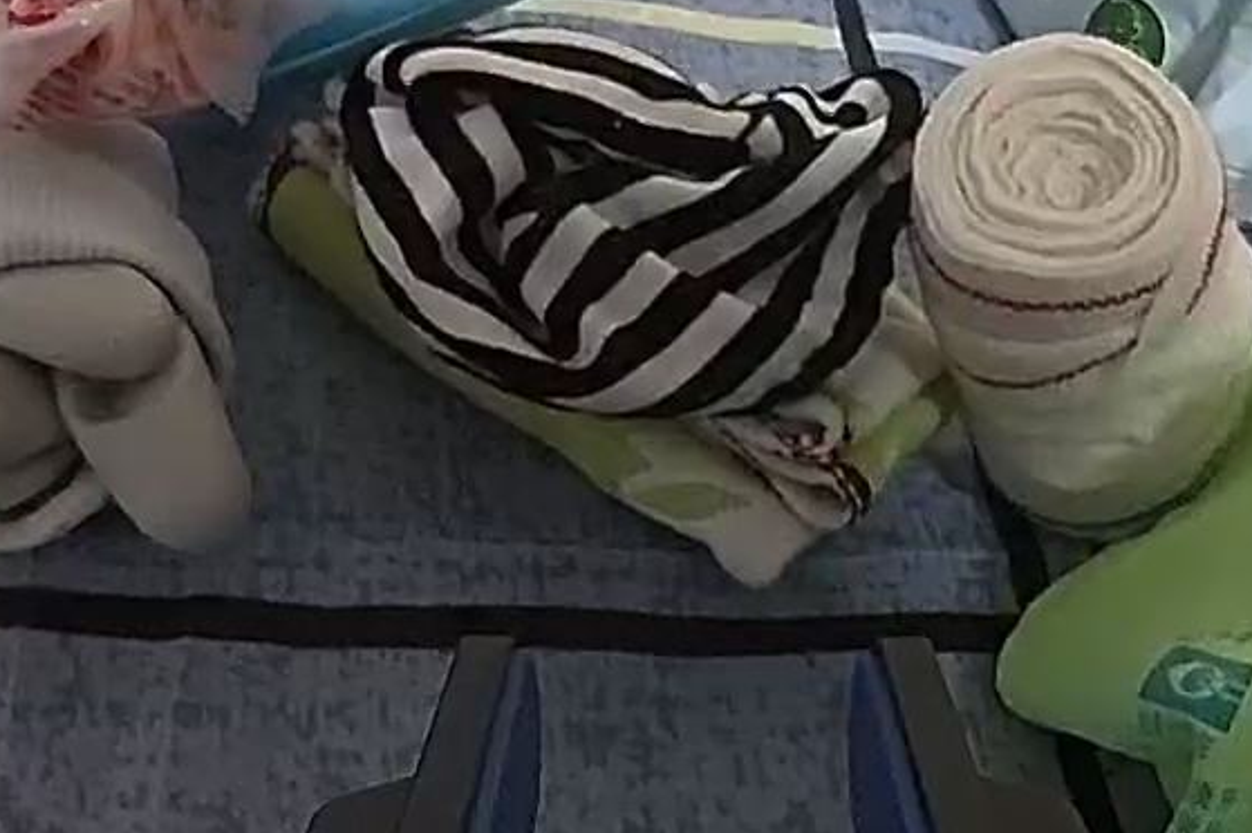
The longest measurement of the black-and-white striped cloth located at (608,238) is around 7.5 centimetres.
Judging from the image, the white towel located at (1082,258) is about 7.1 centimetres long.
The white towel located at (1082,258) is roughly 4.2 centimetres across.
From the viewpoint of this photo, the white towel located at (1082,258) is 16.6 centimetres away.
